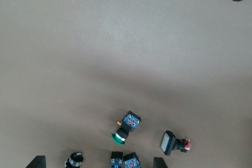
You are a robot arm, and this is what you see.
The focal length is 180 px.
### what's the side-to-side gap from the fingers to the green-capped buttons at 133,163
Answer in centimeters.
Right by 6.2 cm

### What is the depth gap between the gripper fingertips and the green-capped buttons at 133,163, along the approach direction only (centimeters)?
26.9 cm

